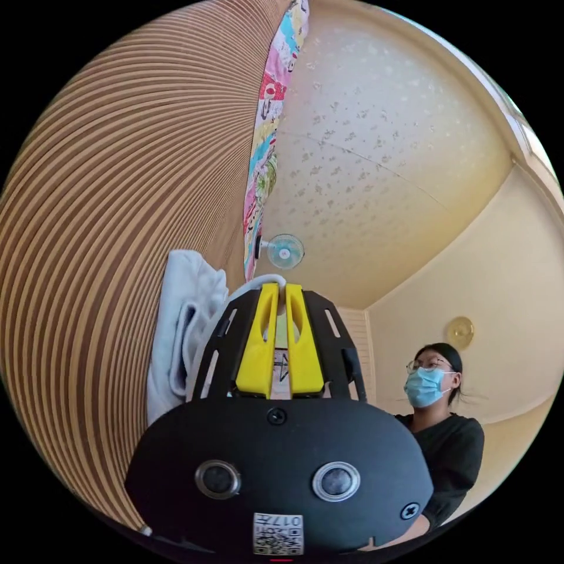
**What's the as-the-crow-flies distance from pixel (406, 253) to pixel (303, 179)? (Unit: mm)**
1854

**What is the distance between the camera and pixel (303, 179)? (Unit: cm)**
132.2

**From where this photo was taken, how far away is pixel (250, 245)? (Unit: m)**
1.234

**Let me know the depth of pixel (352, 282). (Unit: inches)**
107.4

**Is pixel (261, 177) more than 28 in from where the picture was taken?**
yes

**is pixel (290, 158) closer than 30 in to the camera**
no

